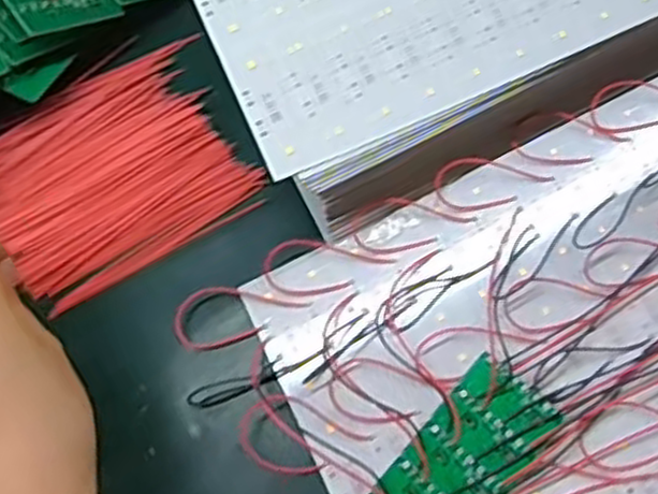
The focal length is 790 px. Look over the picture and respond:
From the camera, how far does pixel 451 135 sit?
38.3 cm

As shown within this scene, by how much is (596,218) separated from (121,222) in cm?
23.7

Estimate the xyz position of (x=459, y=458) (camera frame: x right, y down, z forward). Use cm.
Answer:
(6.0, 9.4, 35.5)

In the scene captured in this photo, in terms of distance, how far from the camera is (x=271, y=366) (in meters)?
0.39

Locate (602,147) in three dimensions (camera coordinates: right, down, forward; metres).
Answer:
(0.143, -0.051, 0.388)

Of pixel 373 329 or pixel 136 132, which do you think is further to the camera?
pixel 136 132

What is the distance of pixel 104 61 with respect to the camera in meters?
0.45

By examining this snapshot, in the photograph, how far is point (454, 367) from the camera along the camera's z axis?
373 mm

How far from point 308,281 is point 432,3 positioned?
0.15m

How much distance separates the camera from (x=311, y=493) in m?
0.37

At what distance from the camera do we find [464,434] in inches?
14.06

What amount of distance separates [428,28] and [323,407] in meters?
0.18

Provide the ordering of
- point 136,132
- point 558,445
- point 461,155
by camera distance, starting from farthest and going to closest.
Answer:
point 136,132 > point 461,155 > point 558,445

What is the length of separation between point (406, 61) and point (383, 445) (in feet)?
0.58

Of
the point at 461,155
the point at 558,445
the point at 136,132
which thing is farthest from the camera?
the point at 136,132

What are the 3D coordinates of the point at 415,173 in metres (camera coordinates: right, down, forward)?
(0.044, -0.037, 0.385)

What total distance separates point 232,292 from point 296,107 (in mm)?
97

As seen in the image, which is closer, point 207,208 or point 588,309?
point 588,309

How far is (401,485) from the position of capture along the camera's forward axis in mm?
357

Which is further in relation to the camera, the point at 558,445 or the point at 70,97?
the point at 70,97

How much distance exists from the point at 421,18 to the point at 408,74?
0.03m

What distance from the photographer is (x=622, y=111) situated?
15.50 inches

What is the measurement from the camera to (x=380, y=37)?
0.36m
